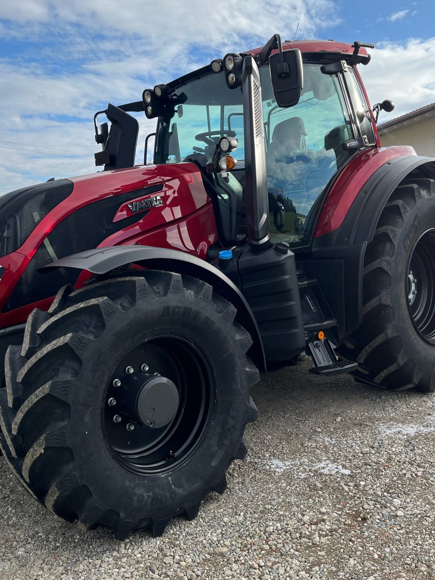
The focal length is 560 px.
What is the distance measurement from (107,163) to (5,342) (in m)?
1.83

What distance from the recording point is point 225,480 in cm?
271

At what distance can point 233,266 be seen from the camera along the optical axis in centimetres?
334

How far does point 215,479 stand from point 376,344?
63.9 inches

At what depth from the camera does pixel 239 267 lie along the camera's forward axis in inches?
131

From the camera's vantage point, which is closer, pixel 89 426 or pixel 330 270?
pixel 89 426

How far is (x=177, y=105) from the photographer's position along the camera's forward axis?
3.94m

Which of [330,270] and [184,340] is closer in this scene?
[184,340]

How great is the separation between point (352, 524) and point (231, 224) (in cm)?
182

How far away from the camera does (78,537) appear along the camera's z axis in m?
2.49

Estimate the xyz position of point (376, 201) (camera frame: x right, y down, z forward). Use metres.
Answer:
(1.05, -0.58, 3.68)

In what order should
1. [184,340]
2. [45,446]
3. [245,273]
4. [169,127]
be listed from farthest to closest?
1. [169,127]
2. [245,273]
3. [184,340]
4. [45,446]

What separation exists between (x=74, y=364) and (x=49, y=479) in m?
0.45

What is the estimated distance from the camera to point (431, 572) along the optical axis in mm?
2173

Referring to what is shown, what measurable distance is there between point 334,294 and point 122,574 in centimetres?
214

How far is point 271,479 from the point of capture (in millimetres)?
2941

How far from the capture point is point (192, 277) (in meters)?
2.72

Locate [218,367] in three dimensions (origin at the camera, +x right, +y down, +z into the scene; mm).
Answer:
(7, 365, 2699)

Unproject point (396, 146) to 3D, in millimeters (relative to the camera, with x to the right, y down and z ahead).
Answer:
(1411, -1129, 4383)

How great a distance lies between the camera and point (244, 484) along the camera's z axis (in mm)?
2903

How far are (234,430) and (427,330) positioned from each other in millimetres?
2299

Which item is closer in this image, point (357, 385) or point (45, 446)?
point (45, 446)

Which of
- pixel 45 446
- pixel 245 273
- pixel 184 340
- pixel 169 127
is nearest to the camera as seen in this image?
pixel 45 446
